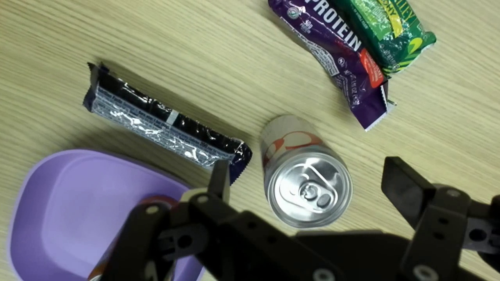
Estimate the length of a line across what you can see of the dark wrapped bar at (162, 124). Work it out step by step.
True size: about 15.6 cm
Endpoints: (90, 83), (243, 170)
Size in the image = sqrt((243 - 90)^2 + (170 - 83)^2) = 176 px
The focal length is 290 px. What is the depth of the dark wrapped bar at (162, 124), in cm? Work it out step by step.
Depth = focal length * true size / size in the image = 290 * 15.6 / 176 = 25.7 cm
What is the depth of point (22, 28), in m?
0.244
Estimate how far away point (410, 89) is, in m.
0.268
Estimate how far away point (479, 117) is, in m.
0.278
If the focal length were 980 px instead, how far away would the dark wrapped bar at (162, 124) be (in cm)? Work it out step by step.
Depth = focal length * true size / size in the image = 980 * 15.6 / 176 = 86.9 cm
